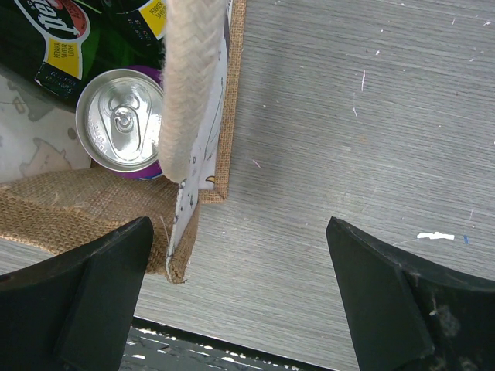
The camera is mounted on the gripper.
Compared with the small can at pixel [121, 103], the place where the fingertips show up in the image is lower.
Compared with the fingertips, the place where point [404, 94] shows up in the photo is higher.
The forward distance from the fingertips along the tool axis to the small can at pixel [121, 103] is 0.05 m.
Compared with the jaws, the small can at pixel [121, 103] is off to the left.
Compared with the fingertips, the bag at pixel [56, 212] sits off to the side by 0.09 m left.
